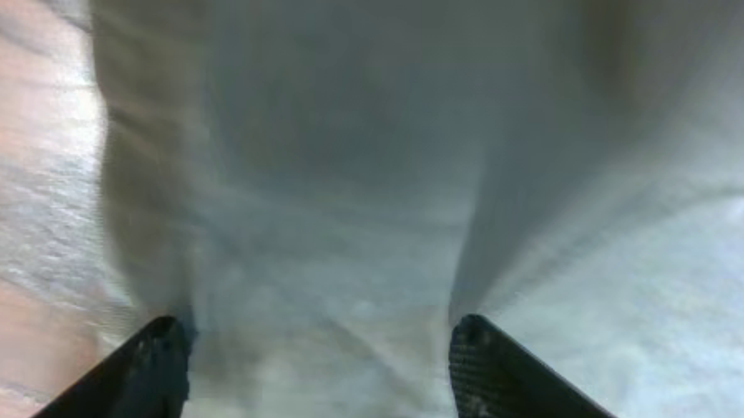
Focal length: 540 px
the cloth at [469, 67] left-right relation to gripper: right
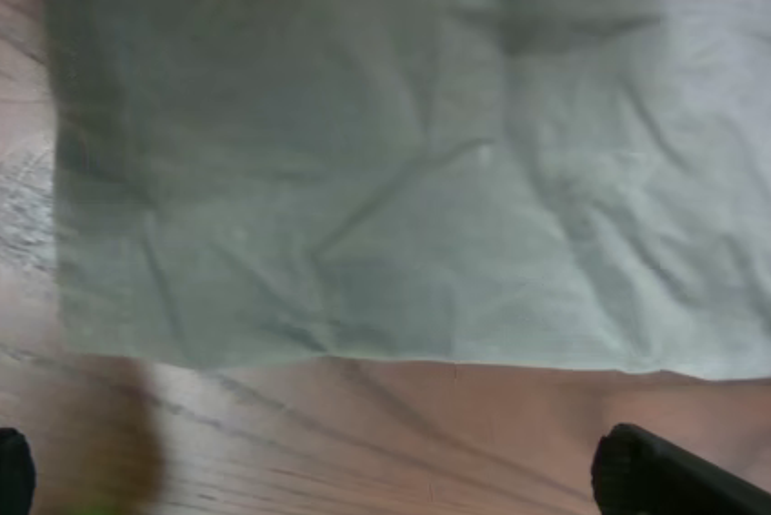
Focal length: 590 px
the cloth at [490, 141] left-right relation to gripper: right
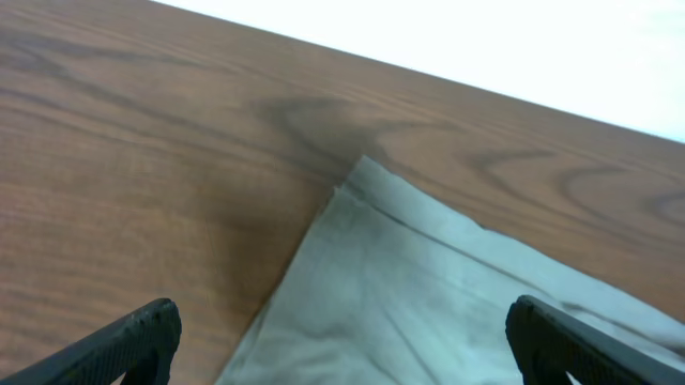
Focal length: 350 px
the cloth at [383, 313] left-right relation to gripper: right
